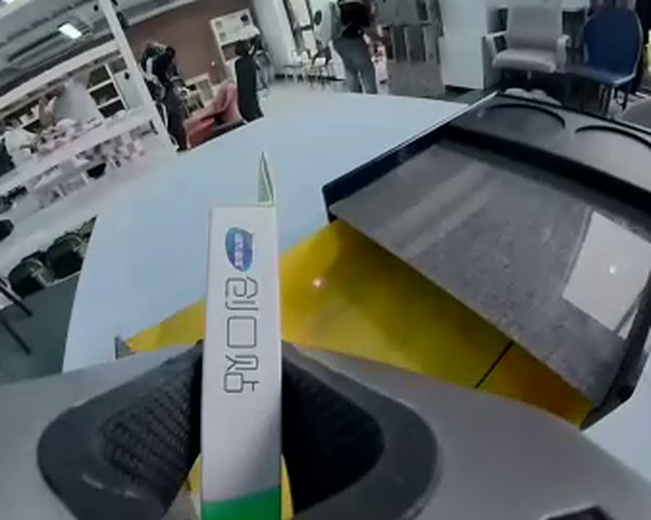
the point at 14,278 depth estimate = 1.30 m
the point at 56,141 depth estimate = 1.21 m
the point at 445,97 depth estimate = 2.84 m
